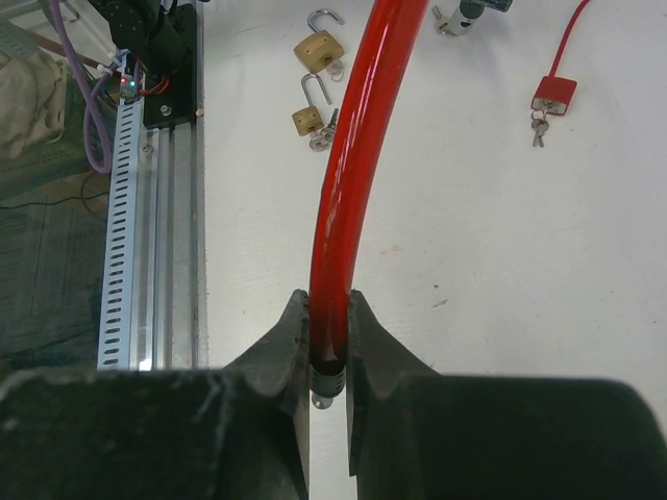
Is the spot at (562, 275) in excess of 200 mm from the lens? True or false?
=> true
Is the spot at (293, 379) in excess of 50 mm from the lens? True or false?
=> true
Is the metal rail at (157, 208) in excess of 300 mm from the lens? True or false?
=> true
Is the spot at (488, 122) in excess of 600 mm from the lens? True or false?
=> false
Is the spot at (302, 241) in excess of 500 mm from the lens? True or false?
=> false
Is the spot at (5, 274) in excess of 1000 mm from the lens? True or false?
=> true
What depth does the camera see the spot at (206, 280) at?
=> In camera coordinates, the spot at (206, 280) has a depth of 430 mm.
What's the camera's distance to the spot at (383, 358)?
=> In this image, the depth of the spot at (383, 358) is roughly 86 mm.
